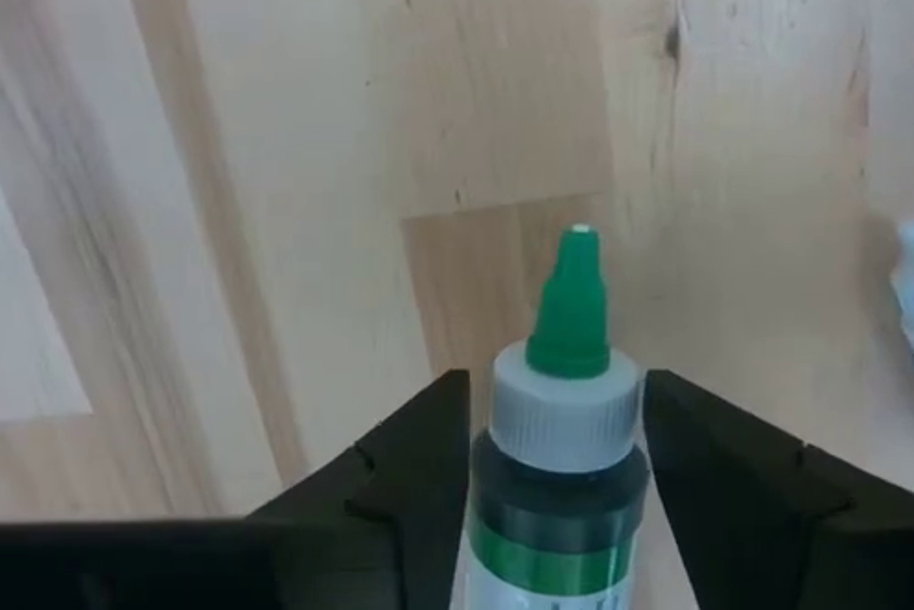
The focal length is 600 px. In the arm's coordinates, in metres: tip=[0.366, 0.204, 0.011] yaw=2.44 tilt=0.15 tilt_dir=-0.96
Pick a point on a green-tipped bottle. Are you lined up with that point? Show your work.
Green-tipped bottle: at (559, 461)
Where the gripper would land: (559, 391)
Offset right in the picture ≈ 0.001 m
Offset up in the picture ≈ -0.004 m
Picture right, in the arm's axes = (cos(yaw), sin(yaw)) = (cos(2.44), sin(2.44)) = (-0.764, 0.645)
Picture up, in the arm's axes = (-sin(yaw), cos(yaw)) = (-0.645, -0.764)
Move = offset right · picture right + offset up · picture up = 0.001 · (-0.764, 0.645) + (-0.004) · (-0.645, -0.764) = (0.002, 0.004) m
Target = tip + move = (0.366, 0.204) + (0.002, 0.004) = (0.368, 0.208) m
Distance to move = √(0.002² + 0.004²) = 0.004 m
Lined up (within 0.02 m)? 0.004 < 0.02, so yes
